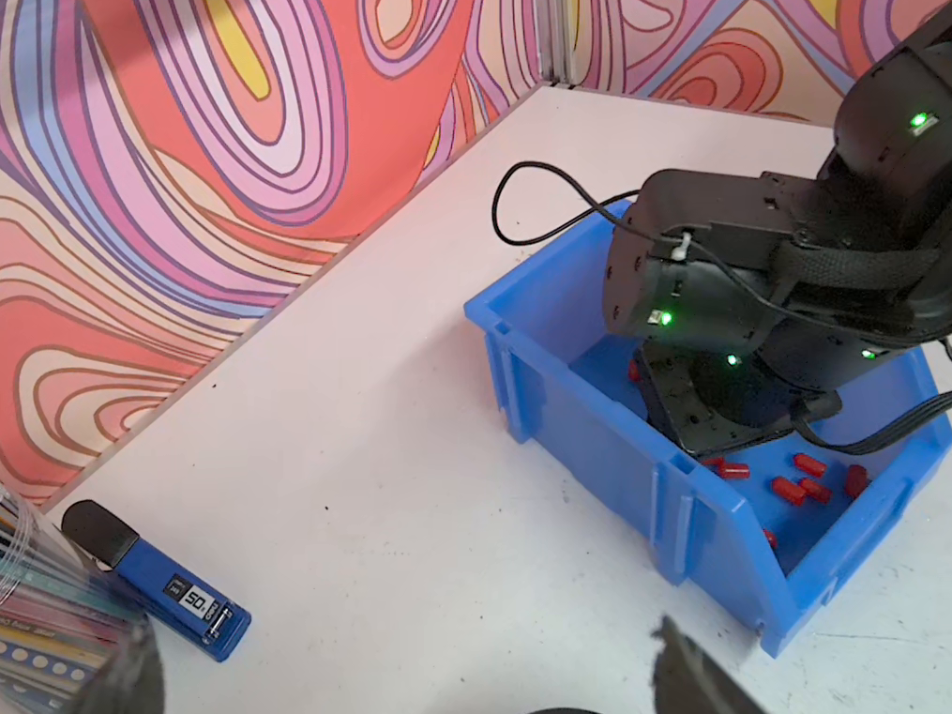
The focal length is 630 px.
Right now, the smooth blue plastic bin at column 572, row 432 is 0.340 m from the gripper tips.
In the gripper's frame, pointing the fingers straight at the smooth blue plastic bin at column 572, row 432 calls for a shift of 0.113 m to the right and 0.166 m down.
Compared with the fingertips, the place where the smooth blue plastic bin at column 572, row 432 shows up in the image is higher.
